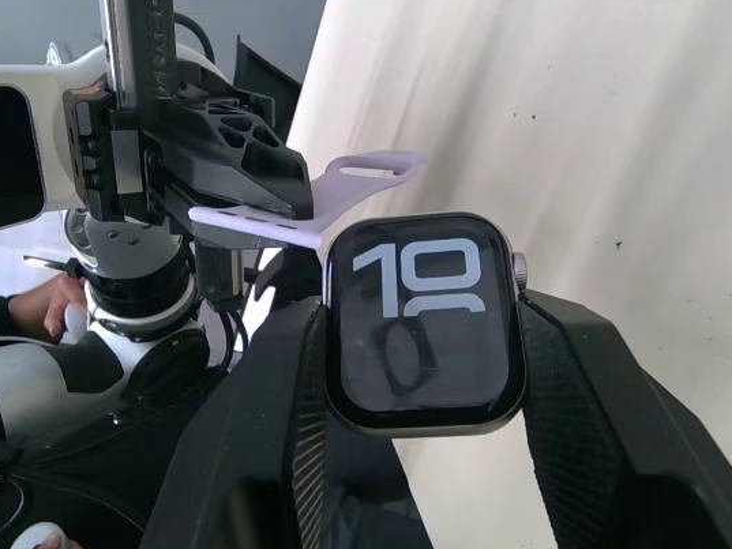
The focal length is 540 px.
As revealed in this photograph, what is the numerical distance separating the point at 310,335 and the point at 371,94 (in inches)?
13.43

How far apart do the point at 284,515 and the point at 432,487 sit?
182 mm

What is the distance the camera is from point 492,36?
246 mm

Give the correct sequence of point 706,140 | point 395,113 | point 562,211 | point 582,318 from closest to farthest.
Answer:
point 582,318
point 706,140
point 562,211
point 395,113

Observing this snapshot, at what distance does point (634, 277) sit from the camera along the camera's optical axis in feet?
0.496

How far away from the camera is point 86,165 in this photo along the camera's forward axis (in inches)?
6.08

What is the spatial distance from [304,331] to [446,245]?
0.031m

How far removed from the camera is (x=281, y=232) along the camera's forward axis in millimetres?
115

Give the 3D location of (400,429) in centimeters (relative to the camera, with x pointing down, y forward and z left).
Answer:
(2.5, 8.9, -0.5)

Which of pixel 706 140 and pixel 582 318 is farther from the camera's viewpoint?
pixel 706 140

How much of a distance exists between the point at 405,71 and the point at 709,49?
0.723ft

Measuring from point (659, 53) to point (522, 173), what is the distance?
0.209 ft

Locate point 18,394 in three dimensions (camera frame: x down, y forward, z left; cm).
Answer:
(6.8, 30.4, 19.7)

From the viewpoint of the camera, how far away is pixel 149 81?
0.480 ft

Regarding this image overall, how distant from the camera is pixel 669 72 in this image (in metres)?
0.151

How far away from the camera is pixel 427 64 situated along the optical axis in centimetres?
31.1

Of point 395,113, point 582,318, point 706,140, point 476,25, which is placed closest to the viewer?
point 582,318

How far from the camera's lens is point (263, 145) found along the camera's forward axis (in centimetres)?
12.3

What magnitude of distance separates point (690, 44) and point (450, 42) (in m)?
0.160

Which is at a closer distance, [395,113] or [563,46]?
[563,46]

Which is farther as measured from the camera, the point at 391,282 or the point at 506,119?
the point at 506,119

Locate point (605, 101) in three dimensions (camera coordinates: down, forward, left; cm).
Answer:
(-5.6, 17.2, -7.8)

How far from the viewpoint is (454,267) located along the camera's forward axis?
0.316 ft
